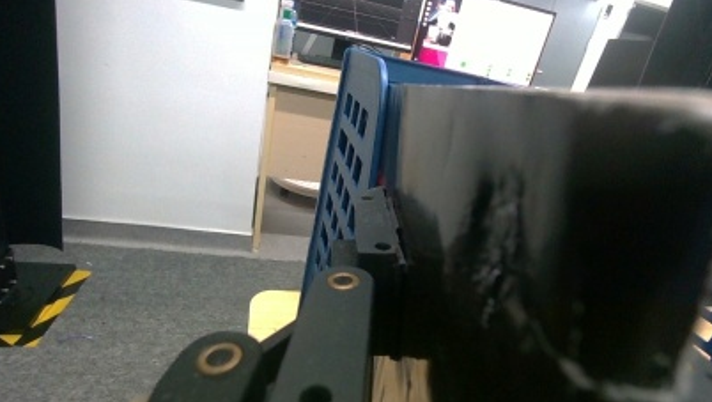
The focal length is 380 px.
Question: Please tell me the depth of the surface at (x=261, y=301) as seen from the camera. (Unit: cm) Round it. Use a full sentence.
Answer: The camera depth at the surface at (x=261, y=301) is 42 centimeters.

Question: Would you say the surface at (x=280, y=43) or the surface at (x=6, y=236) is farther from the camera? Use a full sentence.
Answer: Depth comparison of the surface at (x=280, y=43) and the surface at (x=6, y=236): the farther is the surface at (x=280, y=43).

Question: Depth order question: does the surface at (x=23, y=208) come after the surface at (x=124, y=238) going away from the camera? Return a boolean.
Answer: False

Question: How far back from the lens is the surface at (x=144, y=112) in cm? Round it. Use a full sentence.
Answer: The distance from the camera to the surface at (x=144, y=112) is 127 centimeters.

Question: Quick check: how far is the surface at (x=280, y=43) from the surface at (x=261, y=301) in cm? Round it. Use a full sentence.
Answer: The segment joining the surface at (x=280, y=43) and the surface at (x=261, y=301) has a length of 114 centimeters.

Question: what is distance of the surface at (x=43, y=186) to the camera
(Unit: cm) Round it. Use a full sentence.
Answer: Along the camera's viewing axis, the surface at (x=43, y=186) is 106 centimeters out.

